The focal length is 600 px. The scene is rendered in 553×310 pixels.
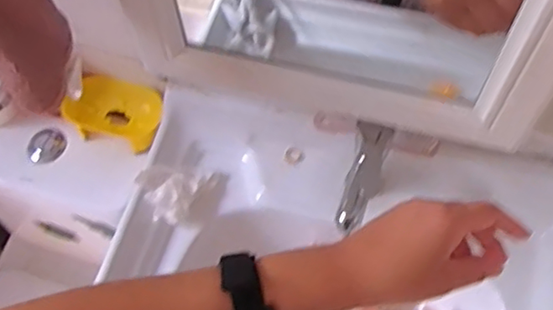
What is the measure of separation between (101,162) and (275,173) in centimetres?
28.6

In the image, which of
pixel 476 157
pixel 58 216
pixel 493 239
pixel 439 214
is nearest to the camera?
pixel 439 214

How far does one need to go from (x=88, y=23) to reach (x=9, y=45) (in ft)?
1.392

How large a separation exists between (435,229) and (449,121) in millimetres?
144

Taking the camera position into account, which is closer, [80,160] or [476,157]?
[476,157]

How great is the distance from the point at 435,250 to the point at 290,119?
46.3cm

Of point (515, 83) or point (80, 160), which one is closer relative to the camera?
point (515, 83)

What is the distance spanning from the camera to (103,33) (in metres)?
0.865

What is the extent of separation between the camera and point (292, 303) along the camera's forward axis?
39.4 cm

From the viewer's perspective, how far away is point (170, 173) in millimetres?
844

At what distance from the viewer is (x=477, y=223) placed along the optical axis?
431 mm

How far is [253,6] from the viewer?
0.969 m

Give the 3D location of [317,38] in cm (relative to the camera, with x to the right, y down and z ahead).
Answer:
(6.9, -19.6, 101.4)

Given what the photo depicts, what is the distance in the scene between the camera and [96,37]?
86.5 centimetres

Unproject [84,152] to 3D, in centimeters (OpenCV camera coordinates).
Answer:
(-30.0, -0.5, 93.9)

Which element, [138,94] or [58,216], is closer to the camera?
[138,94]

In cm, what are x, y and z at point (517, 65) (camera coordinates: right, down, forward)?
(17.5, -6.5, 43.8)

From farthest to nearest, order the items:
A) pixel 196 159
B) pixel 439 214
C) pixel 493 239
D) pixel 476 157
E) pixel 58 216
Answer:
1. pixel 58 216
2. pixel 196 159
3. pixel 476 157
4. pixel 493 239
5. pixel 439 214

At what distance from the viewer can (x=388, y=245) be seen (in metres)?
0.411

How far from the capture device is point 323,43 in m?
1.015

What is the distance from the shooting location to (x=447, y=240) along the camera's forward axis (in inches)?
16.36

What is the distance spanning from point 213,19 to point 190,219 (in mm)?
349

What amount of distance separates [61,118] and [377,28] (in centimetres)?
53.4
